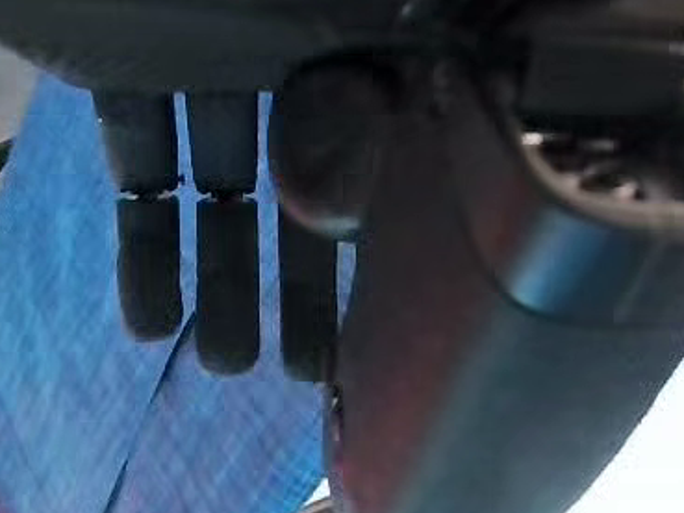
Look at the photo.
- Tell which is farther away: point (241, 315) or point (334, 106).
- point (241, 315)
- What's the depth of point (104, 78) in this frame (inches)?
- 3.0 inches
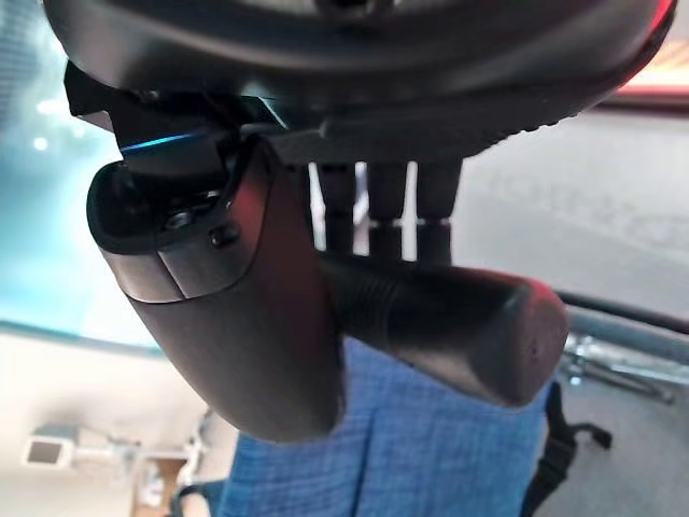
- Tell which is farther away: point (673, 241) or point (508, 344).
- point (673, 241)
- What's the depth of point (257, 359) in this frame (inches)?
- 2.6 inches
